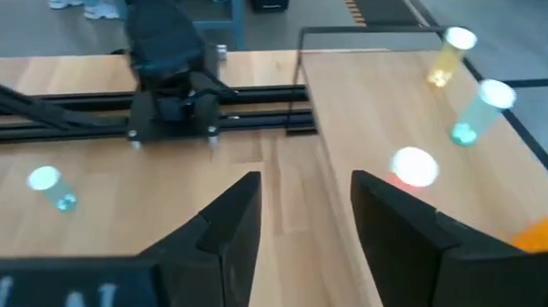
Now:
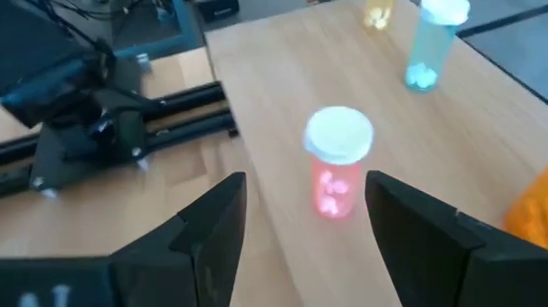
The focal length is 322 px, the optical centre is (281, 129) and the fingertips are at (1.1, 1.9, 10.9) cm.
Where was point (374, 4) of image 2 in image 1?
[440, 67]
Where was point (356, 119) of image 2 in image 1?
[426, 159]
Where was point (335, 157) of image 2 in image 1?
[410, 180]
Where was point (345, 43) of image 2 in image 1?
[409, 90]
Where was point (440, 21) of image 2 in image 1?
[492, 103]
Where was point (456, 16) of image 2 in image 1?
[504, 103]
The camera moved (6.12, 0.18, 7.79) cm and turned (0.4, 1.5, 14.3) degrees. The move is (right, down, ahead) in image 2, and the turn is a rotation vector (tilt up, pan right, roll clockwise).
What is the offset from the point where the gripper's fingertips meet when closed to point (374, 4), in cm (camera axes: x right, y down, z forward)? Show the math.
In image 1: (440, 67)
Lens distortion: small
Corrected for the turn = (440, 67) rotated by (-0.4, -1.5, -14.3) degrees = (410, 34)
Shift in x = 410 - 374 = 36 px
Pixels from centre = 410 - 281 = 129 px
Depth = (focal length · move right - pixels from centre · move ahead) / shift = (322 · 6.12 - 129 · 7.79) / 36 = (1970.64 - 1004.91) / 36 = 965.73 / 36 = 26.8 cm
Right of the camera = (x - centre x) · depth / focal length = (374 - 281) · 26.8 / 322 = 7.7 cm
Down from the camera = (y - centre y) · depth / focal length = (4 - 129) · 26.8 / 322 = -10.4 cm
From the fingertips = (right, down, depth) - fingertips = (7.7, -10.4, 26.8) - (1.1, 1.9, 10.9) = (6.6, -12.3, 15.9) cm
Is that point where the fingertips would close? no
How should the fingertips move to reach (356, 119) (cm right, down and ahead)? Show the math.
In image 1: (426, 159)
Lens distortion: small
Corrected for the turn = (426, 159) rotated by (-0.4, -1.5, -14.3) degrees = (419, 126)
Shift in x = 419 - 356 = 63 px
Pixels from centre = 419 - 281 = 138 px
Depth = (focal length · move right - pixels from centre · move ahead) / shift = (322 · 6.12 - 138 · 7.79) / 63 = (1970.64 - 1075.02) / 63 = 895.62 / 63 = 14.2 cm
Right of the camera = (x - centre x) · depth / focal length = (356 - 281) · 14.2 / 322 = 3.3 cm
Down from the camera = (y - centre y) · depth / focal length = (119 - 129) · 14.2 / 322 = -0.4 cm
From the fingertips = (right, down, depth) - fingertips = (3.3, -0.4, 14.2) - (1.1, 1.9, 10.9) = (2.2, -2.3, 3.3) cm
Is that point where the fingertips would close? no
